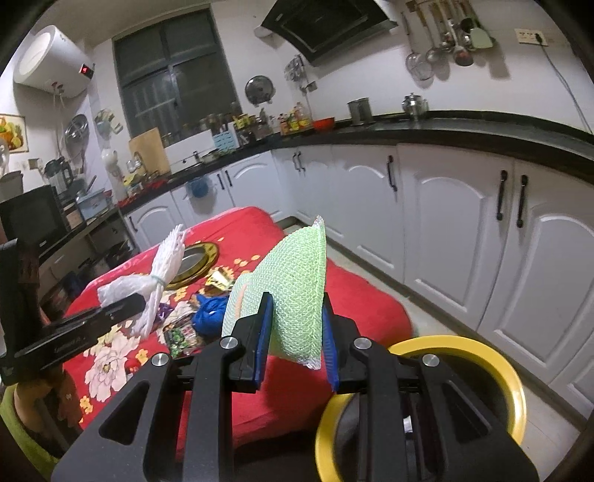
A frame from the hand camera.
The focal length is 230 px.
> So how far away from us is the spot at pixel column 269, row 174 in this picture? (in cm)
172.3
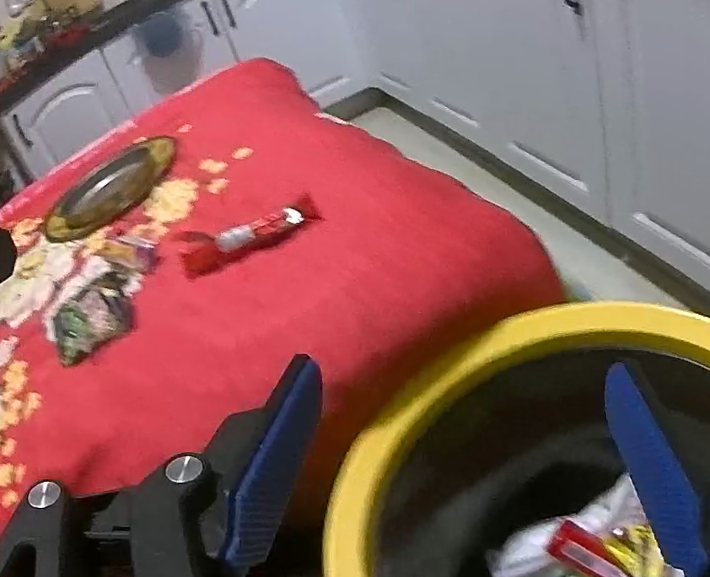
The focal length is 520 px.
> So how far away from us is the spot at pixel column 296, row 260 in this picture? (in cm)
34.2
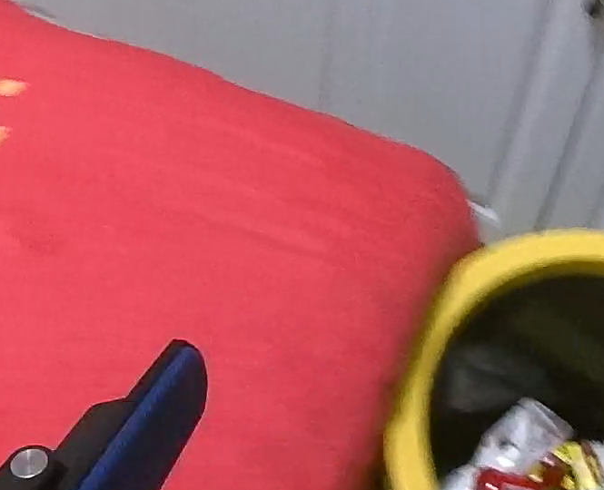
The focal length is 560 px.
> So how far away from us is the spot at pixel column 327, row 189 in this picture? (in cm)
27.7
